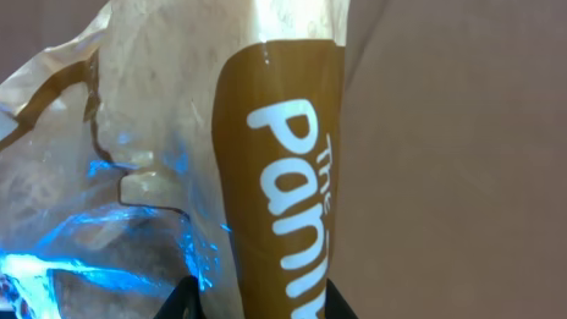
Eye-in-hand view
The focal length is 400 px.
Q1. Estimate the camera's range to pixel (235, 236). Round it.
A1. 6 cm

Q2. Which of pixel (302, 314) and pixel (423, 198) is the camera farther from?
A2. pixel (423, 198)

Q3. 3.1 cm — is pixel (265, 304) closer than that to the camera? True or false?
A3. false

